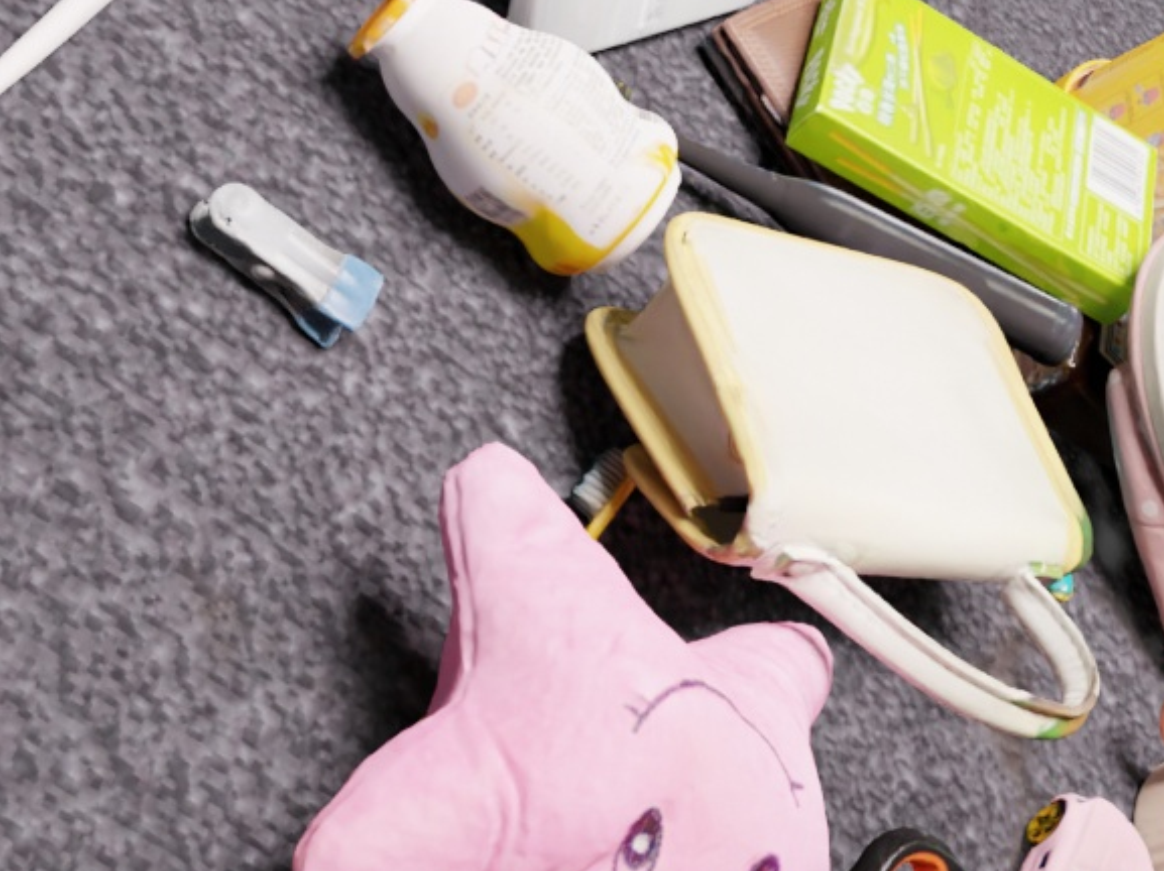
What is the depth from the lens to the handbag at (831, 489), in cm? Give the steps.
Opposite edges: (585, 340), (1094, 659)
Physical size across the view ~ 19.4 cm
Size in the image = sqrt((1094 - 585)**2 + (659 - 340)**2) = 601 px
Focal length ~ 1850 px
Distance = focal length * physical size / size in the image = 1850 * 19.4 / 601 = 59.7 cm
